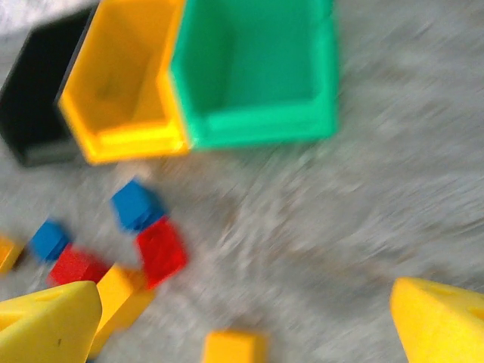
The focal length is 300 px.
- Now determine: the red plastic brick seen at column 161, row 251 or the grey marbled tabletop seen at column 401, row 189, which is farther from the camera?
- The red plastic brick, I'd say.
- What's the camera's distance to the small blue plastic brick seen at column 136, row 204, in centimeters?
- 26 cm, roughly.
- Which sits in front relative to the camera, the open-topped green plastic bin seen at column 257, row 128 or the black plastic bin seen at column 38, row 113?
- The open-topped green plastic bin sits closer.
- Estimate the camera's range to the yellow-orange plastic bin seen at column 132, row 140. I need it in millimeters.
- I'd estimate 276 mm.
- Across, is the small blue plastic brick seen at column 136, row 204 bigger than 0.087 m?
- No
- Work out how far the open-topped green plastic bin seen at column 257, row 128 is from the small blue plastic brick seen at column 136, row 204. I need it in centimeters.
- Somewhere around 12 cm.
